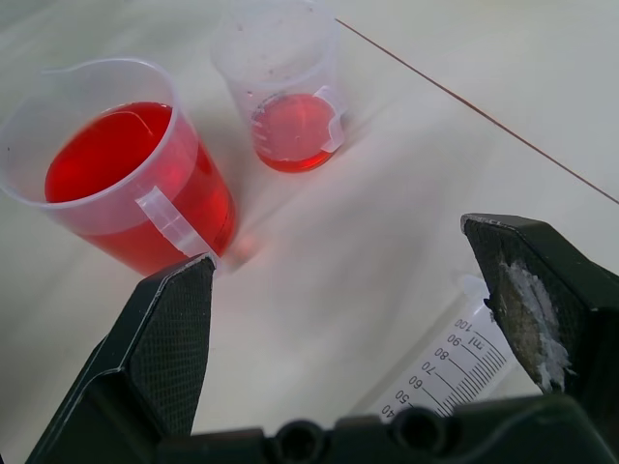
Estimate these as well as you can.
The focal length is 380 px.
1. Identify the one closer to the camera: the spot at pixel (377, 134) or the spot at pixel (312, 339).
The spot at pixel (312, 339)
2. Where along the depth axis is the spot at pixel (468, 93), counting from the camera (centimetres)?
Roughly 27.1 centimeters
3. Find the distance between the spot at pixel (353, 329) and the camera. (in centimetres)
Roughly 20.8 centimeters
4. Tell me how far it is between the spot at pixel (205, 307) and the spot at pixel (321, 300). (in centimetres)
Roughly 13.1 centimeters
5. Please report the distance between the lens and the spot at pixel (321, 300). (in centimetres)
Roughly 21.9 centimeters
